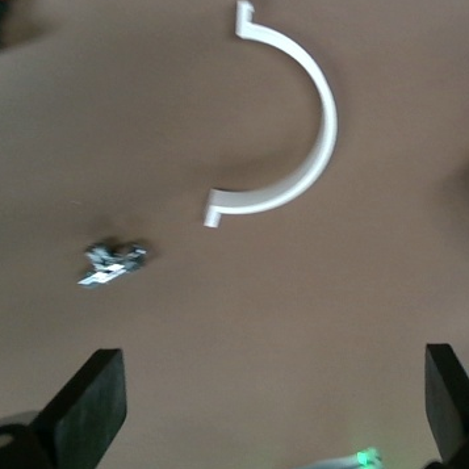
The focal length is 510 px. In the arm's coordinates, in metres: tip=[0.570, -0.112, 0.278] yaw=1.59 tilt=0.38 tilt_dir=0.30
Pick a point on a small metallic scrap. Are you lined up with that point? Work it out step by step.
Small metallic scrap: at (112, 262)
Where the gripper would land: (258, 90)
Gap right in the image ~ -0.140 m
Gap up in the image ~ -0.146 m
Image right, in the arm's axes = (cos(yaw), sin(yaw)) = (cos(1.59), sin(1.59)) = (-0.019, 1.000)
Image up, in the arm's axes = (-sin(yaw), cos(yaw)) = (-1.000, -0.019)
Move = gap right * image right + gap up * image up = -0.140 * (-0.019, 1.000) + (-0.146) * (-1.000, -0.019) = (0.149, -0.137) m
New position = tip + move = (0.570, -0.112) + (0.149, -0.137) = (0.719, -0.249) m
Distance to move = sqrt(0.149**2 + (-0.137)**2) = 0.202 m
Lined up (within 0.02 m)? 0.202 >= 0.02, so no
